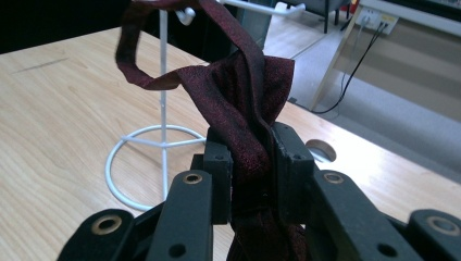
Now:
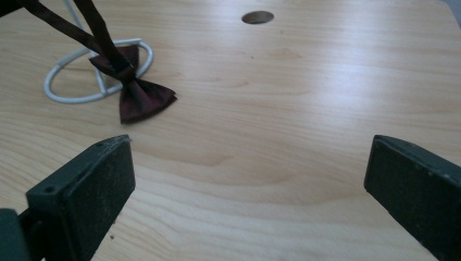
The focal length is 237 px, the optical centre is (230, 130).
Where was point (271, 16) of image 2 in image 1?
[332, 152]
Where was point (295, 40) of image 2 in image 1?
hidden
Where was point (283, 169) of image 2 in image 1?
out of view
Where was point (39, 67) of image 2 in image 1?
[102, 132]
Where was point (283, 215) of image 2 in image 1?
out of view
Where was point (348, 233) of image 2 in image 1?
out of view
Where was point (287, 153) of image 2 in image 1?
out of view
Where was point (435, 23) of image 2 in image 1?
out of view
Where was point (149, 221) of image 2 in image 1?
out of view
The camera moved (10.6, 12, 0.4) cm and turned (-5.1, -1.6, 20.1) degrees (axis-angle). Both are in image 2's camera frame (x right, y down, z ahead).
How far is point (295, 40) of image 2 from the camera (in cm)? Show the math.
In image 1: hidden, so can't triangulate
Depth ~ 29.9 cm
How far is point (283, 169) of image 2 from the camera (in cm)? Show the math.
In image 1: out of view, so can't triangulate
Depth ~ 17.7 cm
